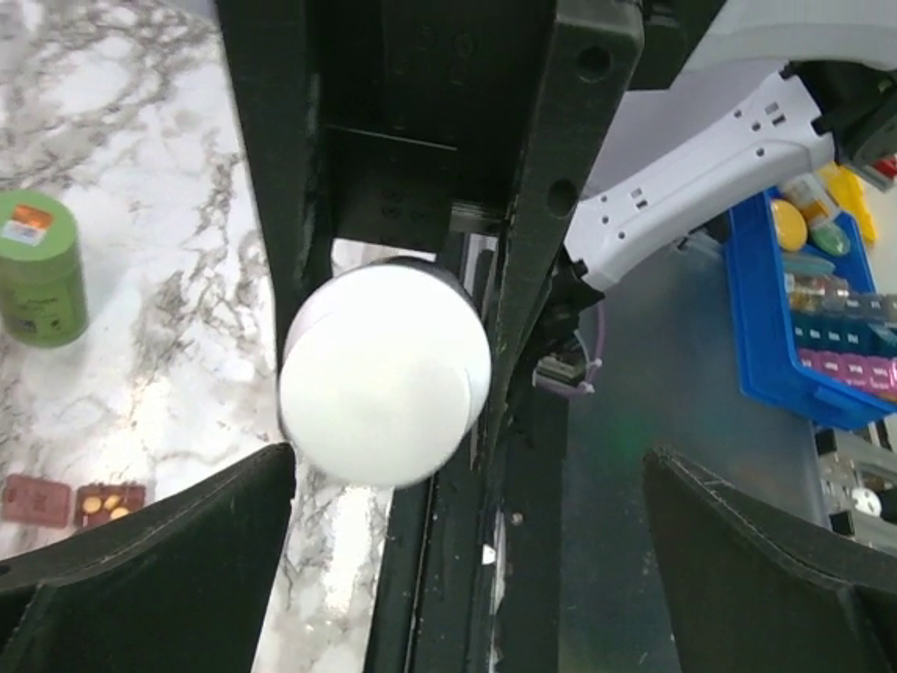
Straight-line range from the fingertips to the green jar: 33.0 centimetres.
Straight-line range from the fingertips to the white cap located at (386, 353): 4.0 centimetres.
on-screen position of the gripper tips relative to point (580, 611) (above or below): Above.
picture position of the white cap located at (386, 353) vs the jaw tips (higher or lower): Higher.
